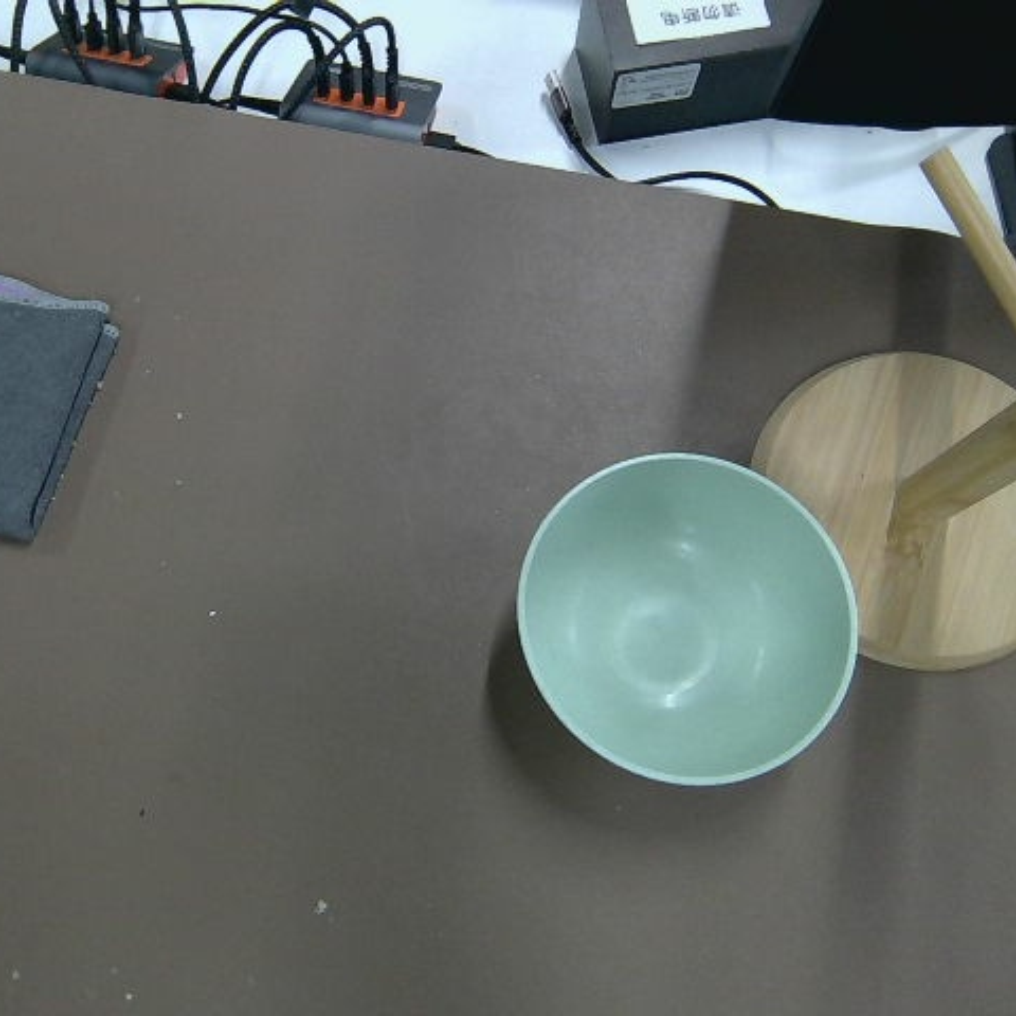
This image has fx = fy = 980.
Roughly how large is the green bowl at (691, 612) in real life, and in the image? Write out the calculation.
Actual span ≈ 13.4 cm
Opposite edges: (565, 497), (810, 742)
Span in pixels = √((810 − 565)² + (742 − 497)²) = 346 px
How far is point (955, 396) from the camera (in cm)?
46.3
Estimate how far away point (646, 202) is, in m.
0.514
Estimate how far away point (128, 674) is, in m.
0.453
